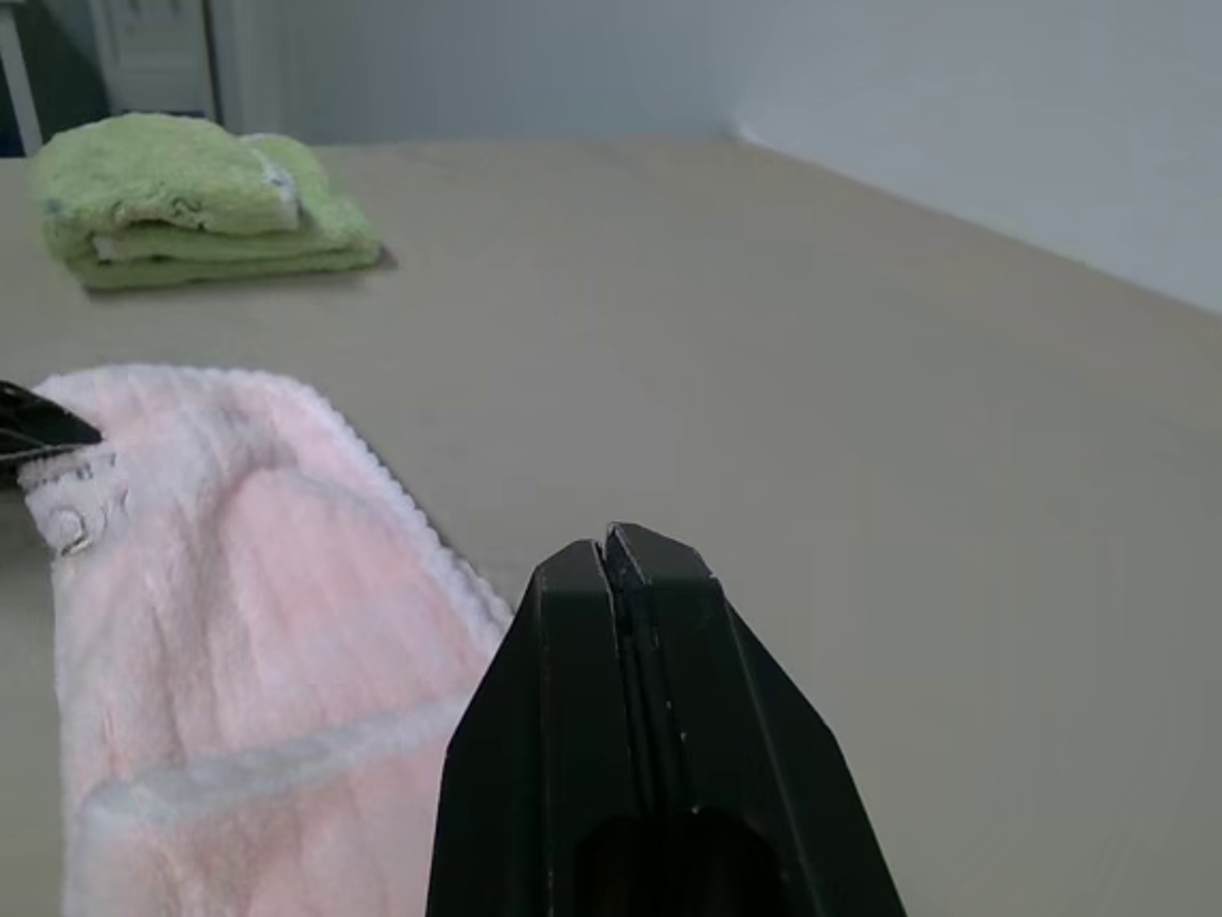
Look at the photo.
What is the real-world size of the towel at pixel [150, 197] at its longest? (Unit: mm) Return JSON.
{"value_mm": 161}
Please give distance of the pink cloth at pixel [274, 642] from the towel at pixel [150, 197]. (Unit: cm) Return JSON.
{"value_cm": 30}
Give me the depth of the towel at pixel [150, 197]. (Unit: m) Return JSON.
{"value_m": 0.41}
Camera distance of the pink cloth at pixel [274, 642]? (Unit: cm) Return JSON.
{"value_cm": 22}
